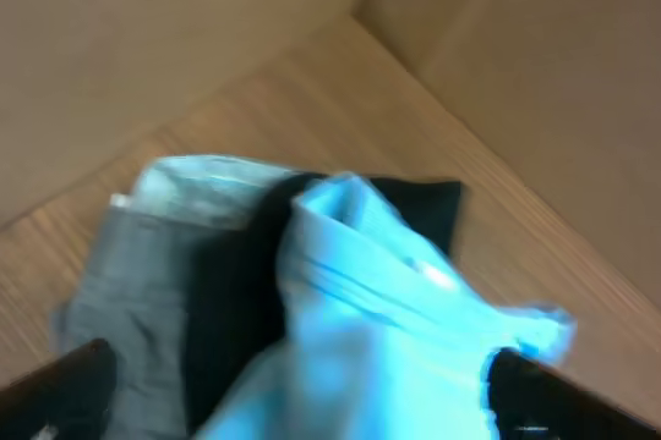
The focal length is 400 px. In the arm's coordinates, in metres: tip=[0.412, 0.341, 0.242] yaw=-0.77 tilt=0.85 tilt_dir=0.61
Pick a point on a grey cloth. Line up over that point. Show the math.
Grey cloth: at (138, 300)
Spot straight below the gripper: (237, 370)
Gap right in the image ≈ -0.062 m
Gap up in the image ≈ 0.034 m
Image right, in the arm's axes = (cos(yaw), sin(yaw)) = (cos(-0.77), sin(-0.77)) = (0.718, -0.696)
Image up, in the arm's axes = (-sin(yaw), cos(yaw)) = (0.696, 0.718)
Move = gap right × image right + gap up × image up = -0.062 × (0.718, -0.696) + 0.034 × (0.696, 0.718) = (-0.021, 0.068) m
Target = tip + move = (0.412, 0.341) + (-0.021, 0.068) = (0.391, 0.409) m
Length of the move = √((-0.021)² + 0.068²) = 0.071 m
Lined up before moving (within 0.02 m)? 0.071 ≥ 0.02, so no
